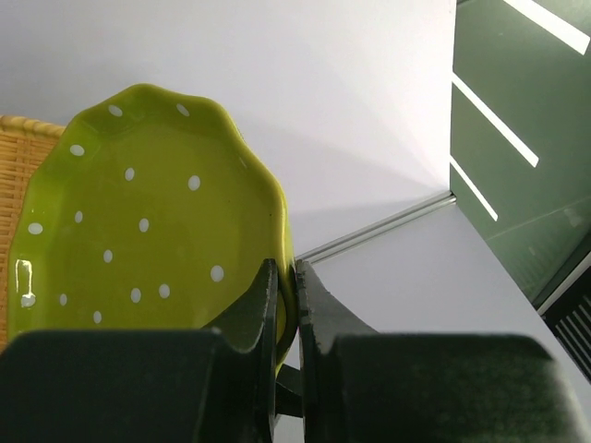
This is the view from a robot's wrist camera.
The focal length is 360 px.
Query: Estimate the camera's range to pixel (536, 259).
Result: 202.8 cm
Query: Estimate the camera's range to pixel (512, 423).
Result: 2.9 cm
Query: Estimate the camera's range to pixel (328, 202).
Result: 86.6 cm
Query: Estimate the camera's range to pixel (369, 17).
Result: 53.8 cm
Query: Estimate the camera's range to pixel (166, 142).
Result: 18.7 cm
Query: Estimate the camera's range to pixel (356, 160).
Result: 77.8 cm
